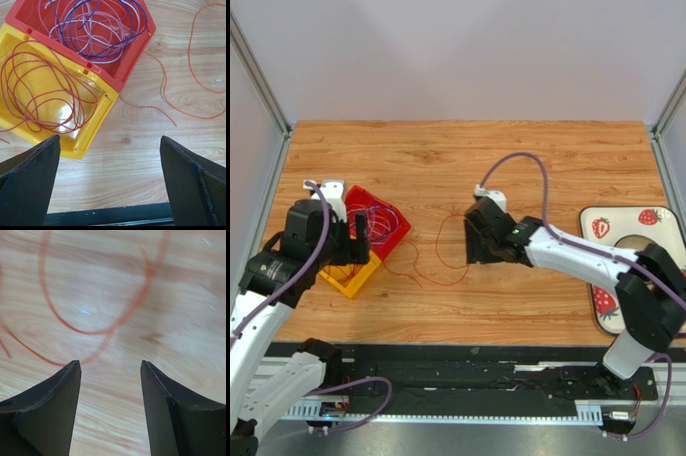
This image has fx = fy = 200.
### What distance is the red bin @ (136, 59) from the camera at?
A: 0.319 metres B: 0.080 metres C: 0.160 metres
A

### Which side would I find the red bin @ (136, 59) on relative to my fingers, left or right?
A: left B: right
B

